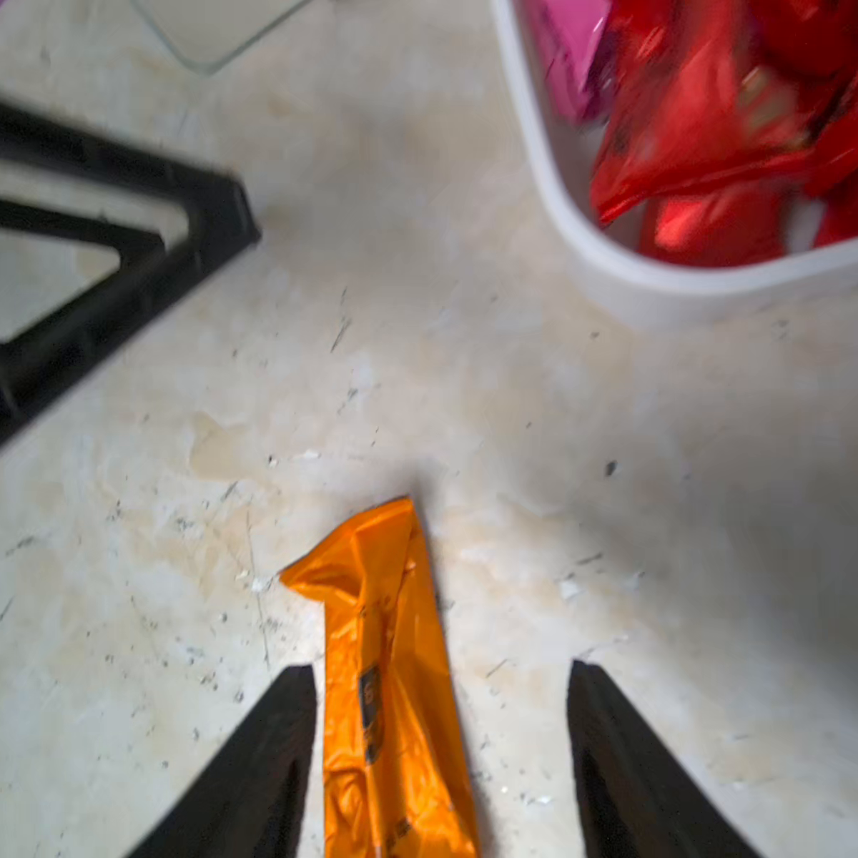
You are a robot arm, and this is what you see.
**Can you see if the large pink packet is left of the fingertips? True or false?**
false

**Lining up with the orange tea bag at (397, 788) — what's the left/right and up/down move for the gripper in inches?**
0 inches left, 3 inches down

